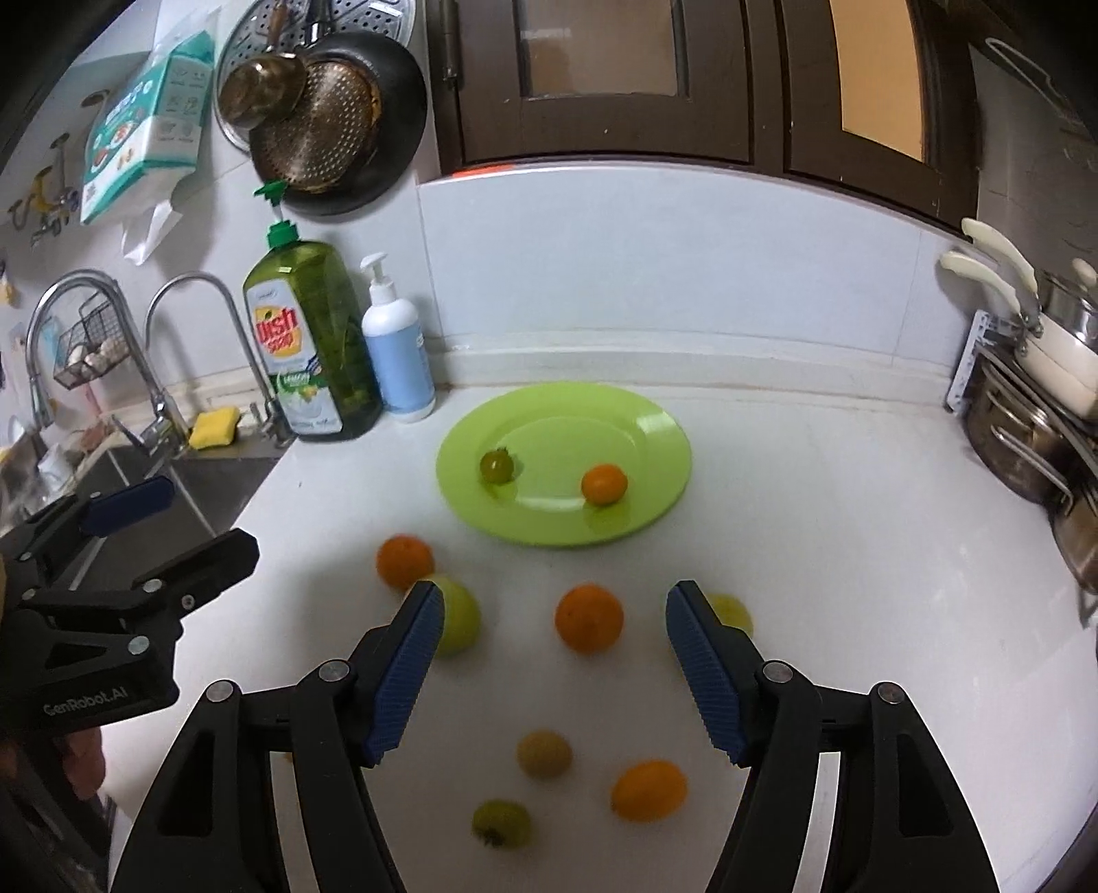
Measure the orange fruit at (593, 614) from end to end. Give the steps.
True size: about 3.9 cm
Edge pixels: (565, 643), (613, 595)
Size in the image = sqrt((613 - 565)^2 + (643 - 595)^2) = 68 px
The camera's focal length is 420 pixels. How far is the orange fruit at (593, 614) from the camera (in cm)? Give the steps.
Distance = focal length * true size / size in the image = 420 * 3.9 / 68 = 24.1 cm
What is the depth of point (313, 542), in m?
0.32
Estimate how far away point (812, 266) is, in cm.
36.9
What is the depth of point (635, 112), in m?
0.34
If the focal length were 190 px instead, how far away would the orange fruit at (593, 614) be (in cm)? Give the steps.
Distance = focal length * true size / size in the image = 190 * 3.9 / 68 = 10.9 cm
